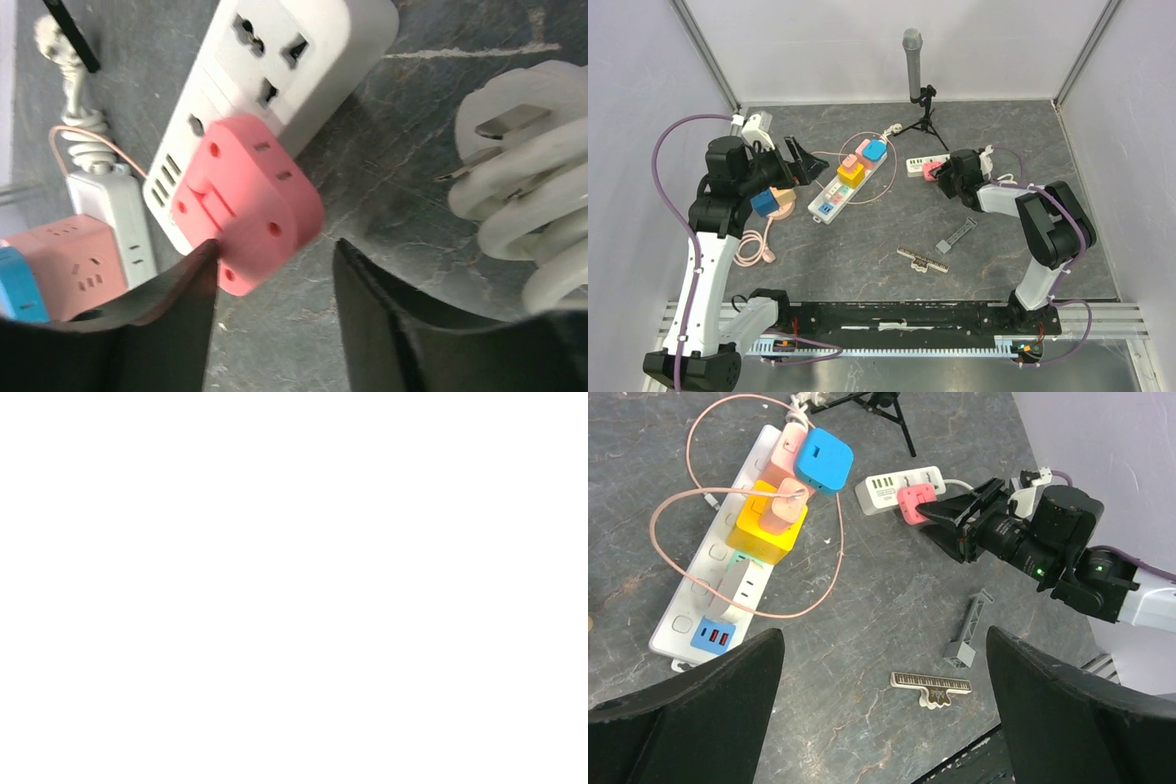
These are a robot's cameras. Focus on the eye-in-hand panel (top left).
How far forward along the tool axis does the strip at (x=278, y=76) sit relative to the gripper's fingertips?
2.8 cm forward.

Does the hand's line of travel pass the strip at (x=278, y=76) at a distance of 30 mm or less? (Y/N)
N

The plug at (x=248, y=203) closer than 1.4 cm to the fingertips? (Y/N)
N

